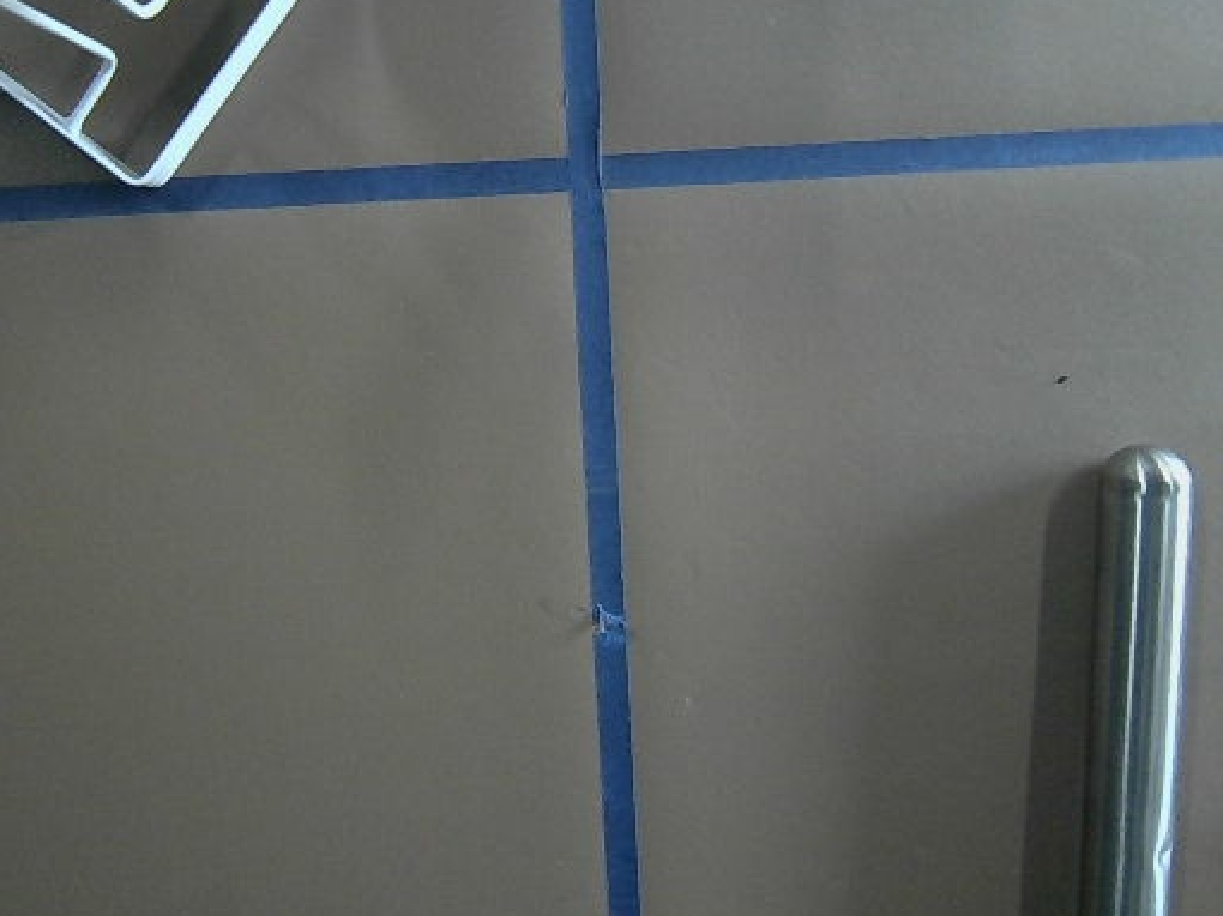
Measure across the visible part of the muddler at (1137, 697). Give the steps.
Physical size ≈ 2.6 cm
Endpoints: (1094, 695), (1185, 700)
Size in pixels = √((1185 - 1094)² + (700 - 695)²) = 91 px
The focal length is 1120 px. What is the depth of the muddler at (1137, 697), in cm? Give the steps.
Distance = focal length · physical size / size in pixels = 1120 · 2.6 / 91 = 32.0 cm
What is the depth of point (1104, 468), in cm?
32.9
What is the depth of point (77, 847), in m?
0.34
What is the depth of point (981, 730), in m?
0.34
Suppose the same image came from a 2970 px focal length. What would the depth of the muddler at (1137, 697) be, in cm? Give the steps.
Distance = focal length · physical size / size in pixels = 2970 · 2.6 / 91 = 84.9 cm
